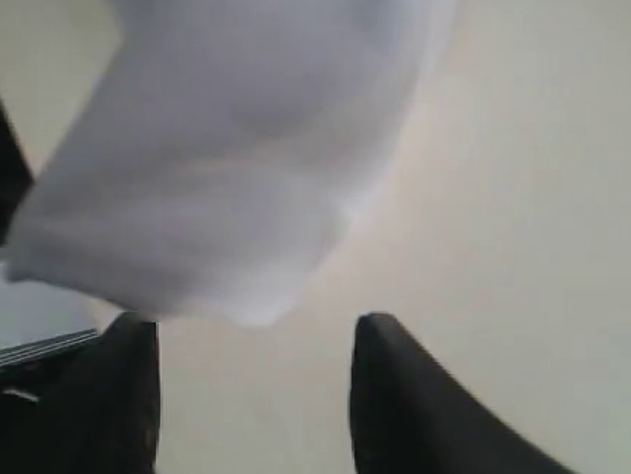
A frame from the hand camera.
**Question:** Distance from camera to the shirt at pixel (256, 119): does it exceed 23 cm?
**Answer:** no

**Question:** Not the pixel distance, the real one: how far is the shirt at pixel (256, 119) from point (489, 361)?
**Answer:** about 8.2 cm

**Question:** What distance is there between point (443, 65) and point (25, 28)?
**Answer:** about 11.7 cm

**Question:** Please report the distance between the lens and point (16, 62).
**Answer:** about 19.9 cm

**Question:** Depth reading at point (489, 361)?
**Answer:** about 18.6 cm

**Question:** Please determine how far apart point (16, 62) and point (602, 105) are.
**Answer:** about 15.5 cm

